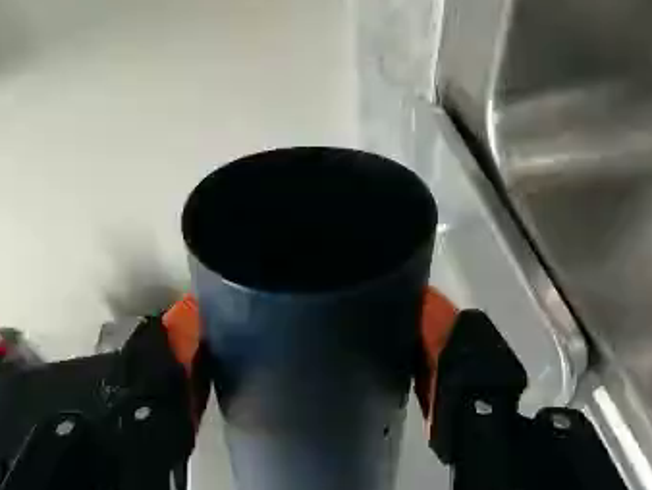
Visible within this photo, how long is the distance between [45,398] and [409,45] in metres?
0.586

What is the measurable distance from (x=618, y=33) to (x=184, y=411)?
15.32 inches

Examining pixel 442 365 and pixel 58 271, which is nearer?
pixel 442 365

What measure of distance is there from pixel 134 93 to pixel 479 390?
1.600ft

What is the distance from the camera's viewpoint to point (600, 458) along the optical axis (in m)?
0.116

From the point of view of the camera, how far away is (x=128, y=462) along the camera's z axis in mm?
113

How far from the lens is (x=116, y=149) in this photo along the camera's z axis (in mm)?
540

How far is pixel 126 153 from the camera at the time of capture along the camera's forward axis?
545 millimetres

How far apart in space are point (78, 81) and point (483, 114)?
0.413m

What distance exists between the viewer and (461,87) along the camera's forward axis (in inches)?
16.88

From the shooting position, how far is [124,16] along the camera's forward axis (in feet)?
1.408

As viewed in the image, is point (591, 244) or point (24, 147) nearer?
point (591, 244)

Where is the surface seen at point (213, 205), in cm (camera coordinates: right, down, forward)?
(-3.5, -1.2, 14.1)

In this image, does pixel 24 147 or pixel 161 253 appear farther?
pixel 161 253

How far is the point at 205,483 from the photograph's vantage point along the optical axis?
458mm

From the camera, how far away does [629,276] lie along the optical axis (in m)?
0.292

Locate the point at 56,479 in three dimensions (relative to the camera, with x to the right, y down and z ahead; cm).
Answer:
(-6.3, 5.5, 10.9)
